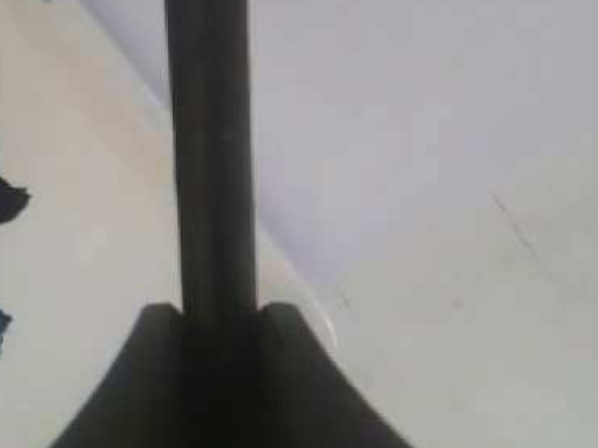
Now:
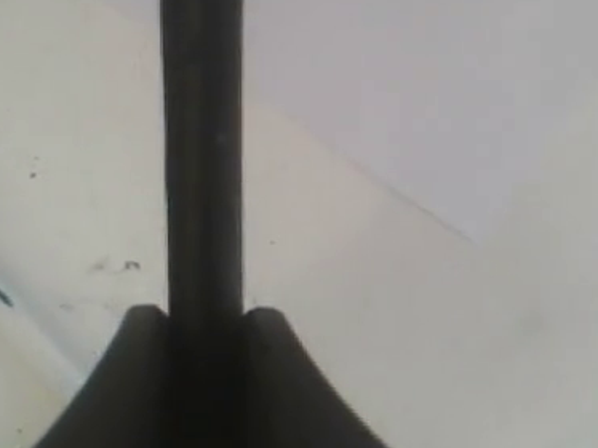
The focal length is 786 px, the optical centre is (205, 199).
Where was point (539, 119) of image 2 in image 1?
out of view
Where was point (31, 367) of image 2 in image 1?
hidden
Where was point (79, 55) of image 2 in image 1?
out of view
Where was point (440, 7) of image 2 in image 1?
out of view
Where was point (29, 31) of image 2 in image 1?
out of view
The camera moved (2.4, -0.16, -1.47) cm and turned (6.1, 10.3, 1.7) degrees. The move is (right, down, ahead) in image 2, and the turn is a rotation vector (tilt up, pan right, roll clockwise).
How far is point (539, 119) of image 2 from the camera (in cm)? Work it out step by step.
In image 1: out of view, so can't triangulate
Depth by eye ~ 19.0 cm
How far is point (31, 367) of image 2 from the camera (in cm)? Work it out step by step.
In image 1: hidden, so can't triangulate
Depth by eye ~ 19.1 cm
